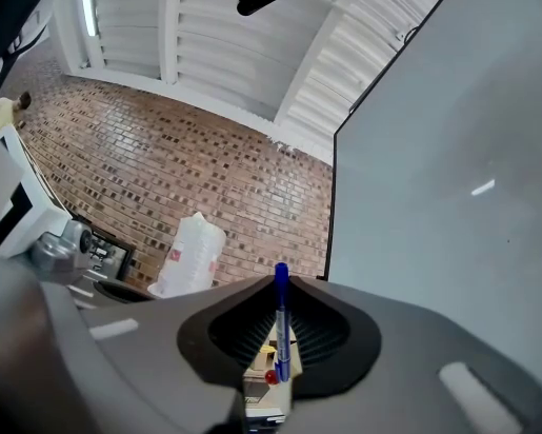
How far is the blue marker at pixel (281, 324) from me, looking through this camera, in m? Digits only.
0.12
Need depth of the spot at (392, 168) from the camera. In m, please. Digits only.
0.26
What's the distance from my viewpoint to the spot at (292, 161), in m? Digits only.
1.57
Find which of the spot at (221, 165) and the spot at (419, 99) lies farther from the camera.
spot at (221, 165)
